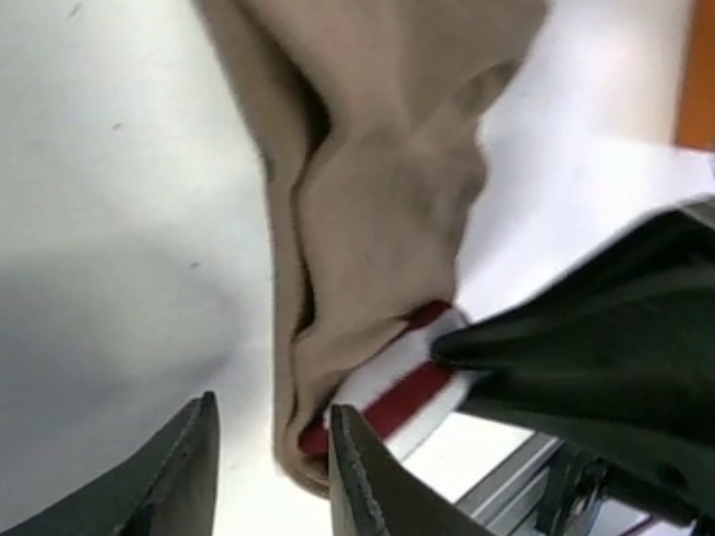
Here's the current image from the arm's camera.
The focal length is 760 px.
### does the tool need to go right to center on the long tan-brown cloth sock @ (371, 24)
yes

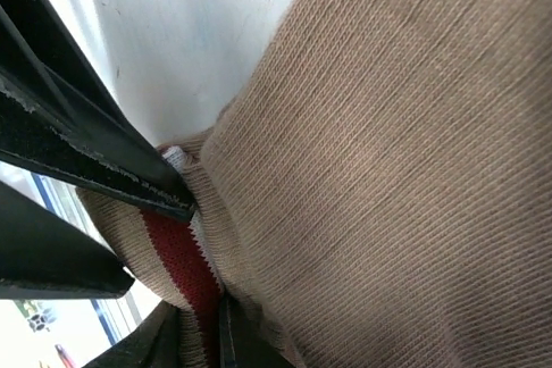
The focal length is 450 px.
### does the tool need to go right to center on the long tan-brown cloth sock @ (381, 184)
yes

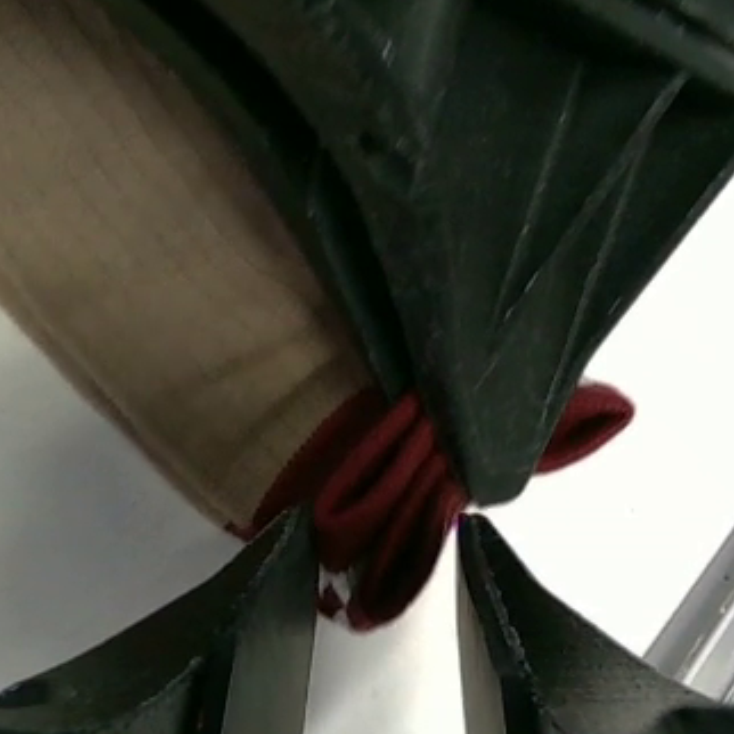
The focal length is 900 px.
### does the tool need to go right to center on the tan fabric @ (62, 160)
no

